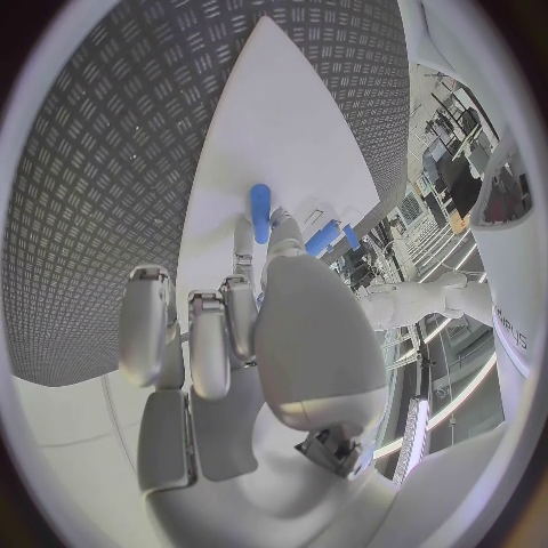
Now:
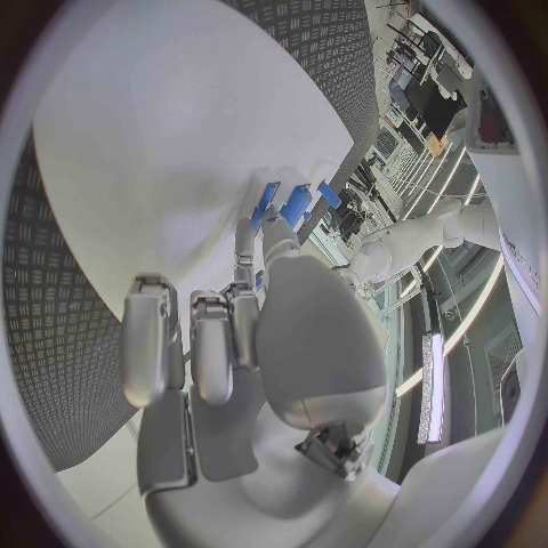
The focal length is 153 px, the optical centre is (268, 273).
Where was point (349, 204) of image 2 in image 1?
[364, 257]
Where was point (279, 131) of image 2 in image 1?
[330, 177]
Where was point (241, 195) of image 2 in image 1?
[294, 211]
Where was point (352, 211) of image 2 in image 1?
[365, 264]
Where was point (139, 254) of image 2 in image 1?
[224, 215]
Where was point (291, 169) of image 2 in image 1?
[329, 206]
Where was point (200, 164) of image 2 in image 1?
[284, 179]
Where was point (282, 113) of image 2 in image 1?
[335, 166]
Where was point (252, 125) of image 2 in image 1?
[318, 168]
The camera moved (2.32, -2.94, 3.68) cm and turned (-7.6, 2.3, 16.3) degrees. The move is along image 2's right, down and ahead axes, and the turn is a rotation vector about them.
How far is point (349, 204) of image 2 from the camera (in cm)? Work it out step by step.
Same point in image 1: (364, 257)
Lens distortion: too large to triangulate
Estimated depth ≈ 157.2 cm
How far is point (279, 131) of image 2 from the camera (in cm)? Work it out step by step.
Same point in image 1: (330, 177)
Lens distortion: too large to triangulate
Estimated depth ≈ 9.0 cm
